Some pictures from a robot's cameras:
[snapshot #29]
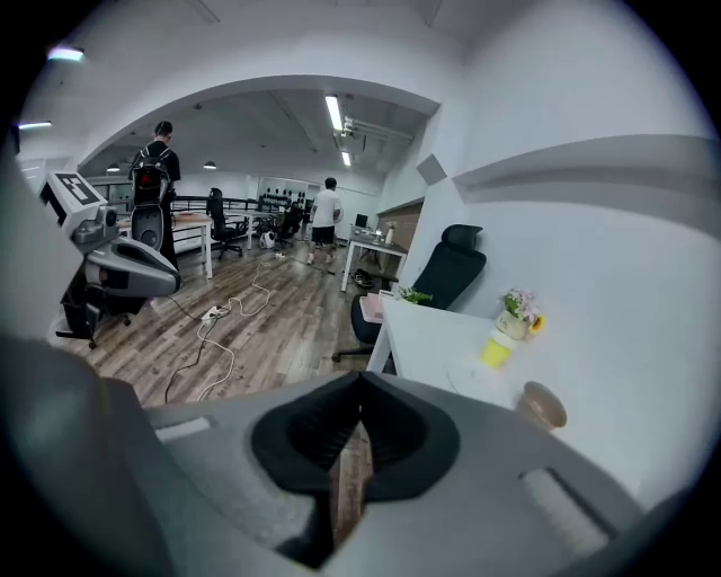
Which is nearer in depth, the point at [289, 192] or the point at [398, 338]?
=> the point at [398, 338]
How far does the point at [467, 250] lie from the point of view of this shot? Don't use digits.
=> eighty-eight centimetres
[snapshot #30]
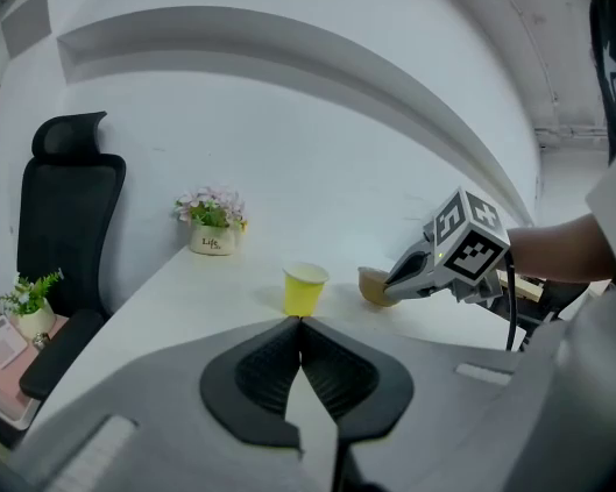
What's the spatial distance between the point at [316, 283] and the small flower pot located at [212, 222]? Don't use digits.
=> thirty-three centimetres
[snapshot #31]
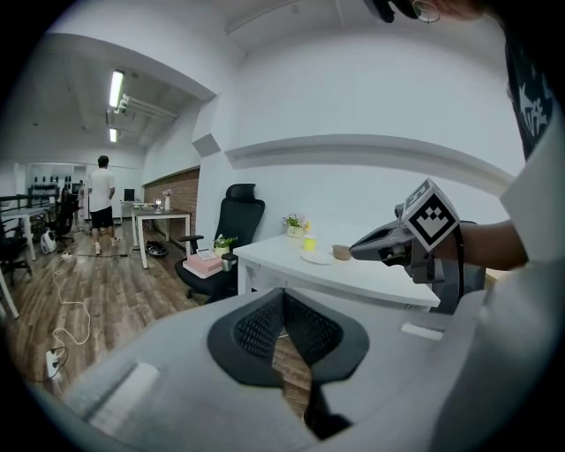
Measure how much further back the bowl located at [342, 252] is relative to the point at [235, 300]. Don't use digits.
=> forty-nine centimetres
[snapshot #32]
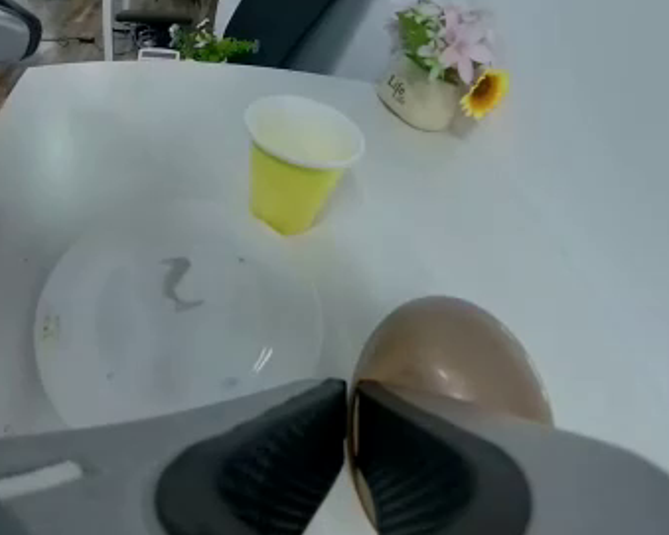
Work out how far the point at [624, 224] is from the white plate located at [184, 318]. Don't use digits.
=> forty-five centimetres
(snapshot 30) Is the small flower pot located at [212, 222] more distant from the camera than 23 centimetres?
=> yes
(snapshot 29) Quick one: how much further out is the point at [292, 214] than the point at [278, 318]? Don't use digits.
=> two hundred seventeen centimetres
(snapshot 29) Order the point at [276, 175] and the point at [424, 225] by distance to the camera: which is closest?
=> the point at [424, 225]
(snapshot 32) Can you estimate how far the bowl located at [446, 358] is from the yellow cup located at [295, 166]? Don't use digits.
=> twelve centimetres
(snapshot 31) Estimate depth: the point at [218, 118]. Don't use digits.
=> one hundred six centimetres
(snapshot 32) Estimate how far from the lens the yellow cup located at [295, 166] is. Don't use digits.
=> sixteen centimetres
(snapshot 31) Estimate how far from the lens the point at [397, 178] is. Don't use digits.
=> seventy-two centimetres
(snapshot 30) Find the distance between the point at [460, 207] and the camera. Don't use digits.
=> fifteen centimetres
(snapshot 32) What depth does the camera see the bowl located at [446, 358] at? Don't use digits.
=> thirteen centimetres
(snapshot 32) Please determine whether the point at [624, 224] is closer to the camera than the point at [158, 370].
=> no
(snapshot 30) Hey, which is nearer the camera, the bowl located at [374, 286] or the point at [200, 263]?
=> the bowl located at [374, 286]
